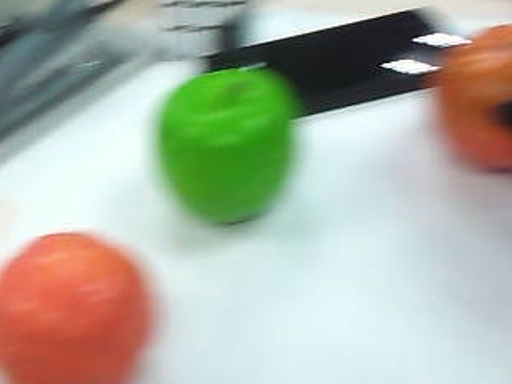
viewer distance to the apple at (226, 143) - 0.368 meters.
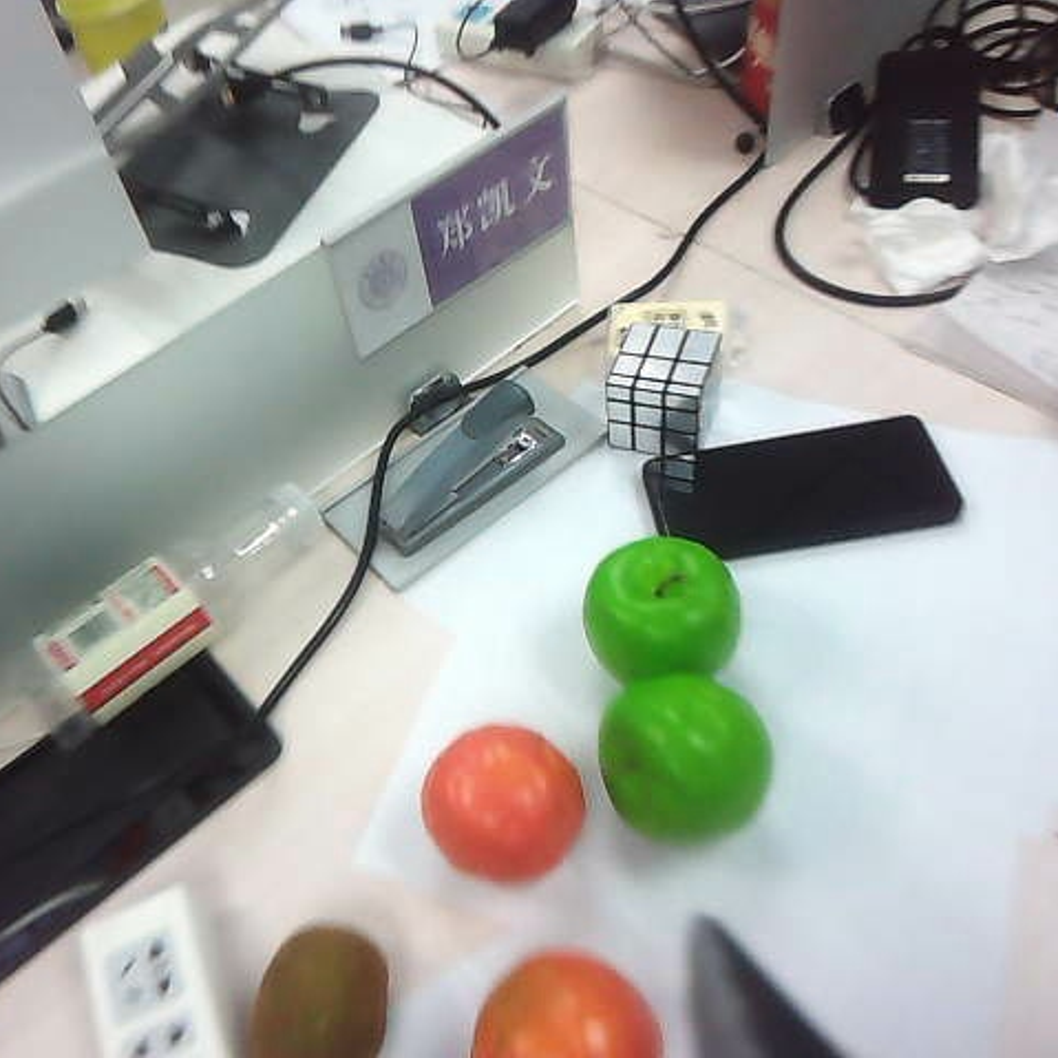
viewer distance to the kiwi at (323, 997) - 0.437 meters.
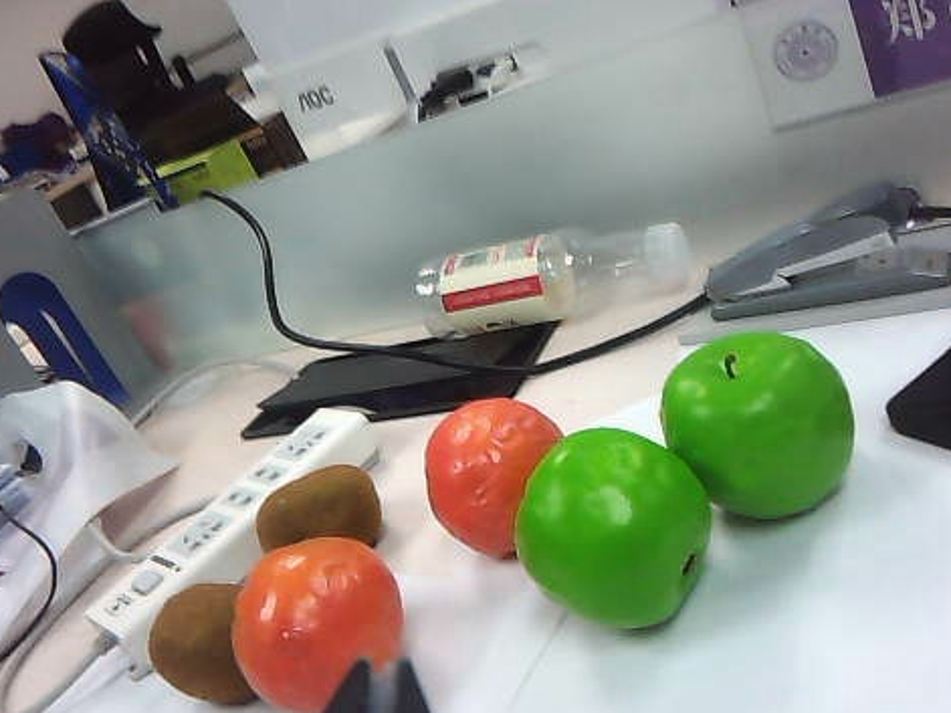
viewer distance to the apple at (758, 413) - 0.374 meters.
